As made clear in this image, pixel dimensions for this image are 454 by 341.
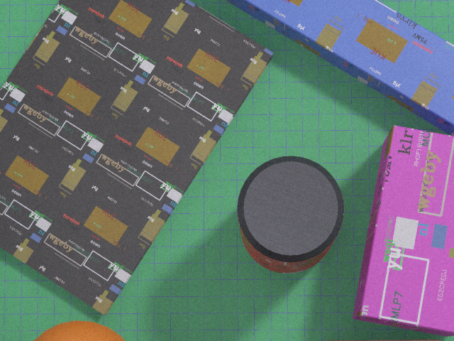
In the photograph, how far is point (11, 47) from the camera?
1.003m

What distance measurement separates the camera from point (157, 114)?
0.984 meters

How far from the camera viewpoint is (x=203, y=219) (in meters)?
0.983

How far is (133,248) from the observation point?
38.27 inches

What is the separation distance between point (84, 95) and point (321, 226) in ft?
0.730

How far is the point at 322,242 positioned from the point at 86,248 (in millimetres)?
195

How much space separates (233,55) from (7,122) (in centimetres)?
16.6

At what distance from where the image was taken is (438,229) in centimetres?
89.9

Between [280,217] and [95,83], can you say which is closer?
[280,217]

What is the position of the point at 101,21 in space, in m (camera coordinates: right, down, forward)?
(-0.089, -0.106, 0.994)

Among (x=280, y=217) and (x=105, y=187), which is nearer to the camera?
(x=280, y=217)

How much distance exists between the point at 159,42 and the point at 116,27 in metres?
0.033

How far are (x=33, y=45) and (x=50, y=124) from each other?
0.192 ft

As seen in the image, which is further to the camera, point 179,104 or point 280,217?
point 179,104

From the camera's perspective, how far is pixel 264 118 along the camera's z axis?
99.2 centimetres

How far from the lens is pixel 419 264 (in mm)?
896

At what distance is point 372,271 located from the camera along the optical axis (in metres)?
0.896

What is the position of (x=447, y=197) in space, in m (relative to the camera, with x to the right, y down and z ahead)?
(0.142, 0.017, 0.901)

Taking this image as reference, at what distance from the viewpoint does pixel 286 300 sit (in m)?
0.974

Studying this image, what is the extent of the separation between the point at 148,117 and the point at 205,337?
0.158m

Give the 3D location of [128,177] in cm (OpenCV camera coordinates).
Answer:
(-6.9, 0.5, 97.9)
